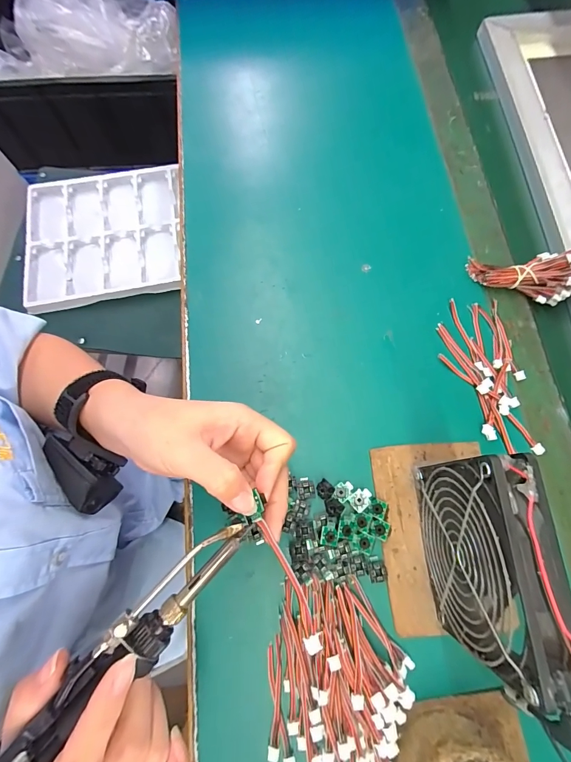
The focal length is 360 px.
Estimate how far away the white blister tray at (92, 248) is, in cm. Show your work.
Opposite edges: (25, 239), (179, 239)
Real span ≈ 30.1 cm
Span in the image = 179 - 25 = 154 px
Distance from the camera = focal length * real span / span in the image = 360 * 30.1 / 154 = 70.4 cm
